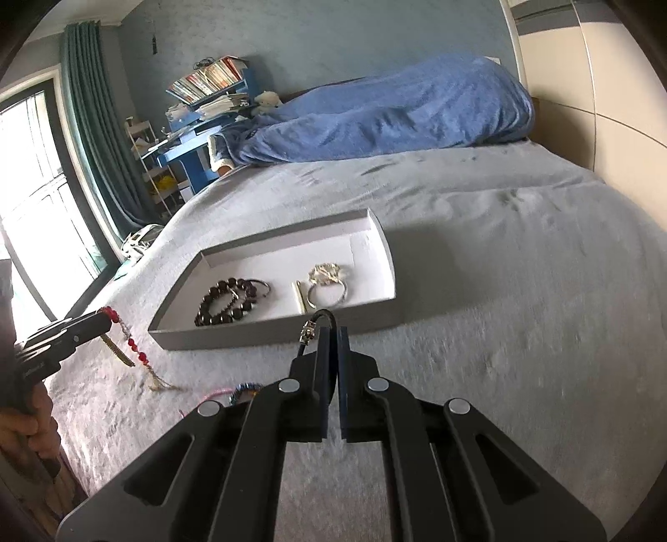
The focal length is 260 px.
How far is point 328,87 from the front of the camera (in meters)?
1.032

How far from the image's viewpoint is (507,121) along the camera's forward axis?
61.1cm

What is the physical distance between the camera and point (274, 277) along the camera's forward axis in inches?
13.44

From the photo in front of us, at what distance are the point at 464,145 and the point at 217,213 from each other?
2.761ft

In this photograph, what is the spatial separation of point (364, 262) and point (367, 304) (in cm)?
11.4

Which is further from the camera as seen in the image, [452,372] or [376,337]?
[376,337]

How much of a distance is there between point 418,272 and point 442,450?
0.240 meters

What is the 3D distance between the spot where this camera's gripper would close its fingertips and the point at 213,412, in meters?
0.075

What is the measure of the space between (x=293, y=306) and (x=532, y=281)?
10.85 inches

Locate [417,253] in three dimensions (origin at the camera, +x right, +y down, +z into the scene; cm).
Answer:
(11.1, -2.6, 31.2)

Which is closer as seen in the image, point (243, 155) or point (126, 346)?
point (126, 346)

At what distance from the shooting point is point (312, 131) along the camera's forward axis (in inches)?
36.98

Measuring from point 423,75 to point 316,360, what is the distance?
1.218m

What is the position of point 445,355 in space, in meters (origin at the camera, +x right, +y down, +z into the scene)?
(0.095, 0.068, 0.190)

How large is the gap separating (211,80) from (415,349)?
198.5cm

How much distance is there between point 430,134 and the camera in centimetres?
78.4

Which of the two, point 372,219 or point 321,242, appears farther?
point 321,242

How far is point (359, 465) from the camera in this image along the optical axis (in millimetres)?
138

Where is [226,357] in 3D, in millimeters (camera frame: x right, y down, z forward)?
(-110, 89, 246)

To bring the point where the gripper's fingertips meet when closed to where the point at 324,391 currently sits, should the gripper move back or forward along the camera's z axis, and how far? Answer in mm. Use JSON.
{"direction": "back", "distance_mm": 51}

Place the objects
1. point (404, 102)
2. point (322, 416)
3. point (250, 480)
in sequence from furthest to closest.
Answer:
point (404, 102) → point (322, 416) → point (250, 480)

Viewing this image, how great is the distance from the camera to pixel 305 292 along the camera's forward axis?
11.77 inches

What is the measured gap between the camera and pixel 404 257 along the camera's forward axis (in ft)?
1.027

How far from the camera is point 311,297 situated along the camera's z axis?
288 mm

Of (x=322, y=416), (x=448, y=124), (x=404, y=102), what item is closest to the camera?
(x=322, y=416)

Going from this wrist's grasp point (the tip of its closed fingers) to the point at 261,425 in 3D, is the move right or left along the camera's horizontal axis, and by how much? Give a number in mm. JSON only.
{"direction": "left", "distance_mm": 20}

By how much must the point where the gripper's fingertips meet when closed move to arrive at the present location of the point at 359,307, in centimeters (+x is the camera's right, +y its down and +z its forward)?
(2.4, -0.9, 8.4)
